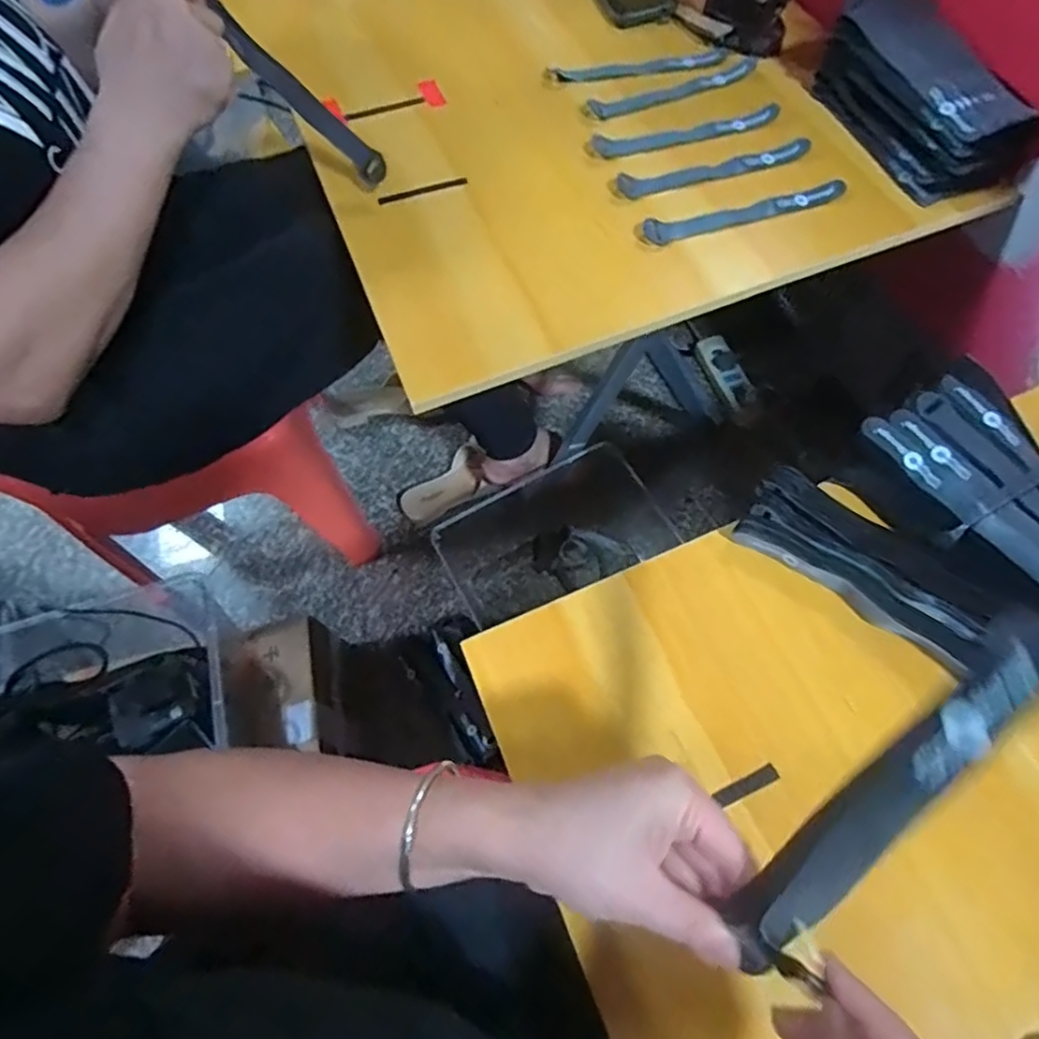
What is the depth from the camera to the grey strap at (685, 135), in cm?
64.1
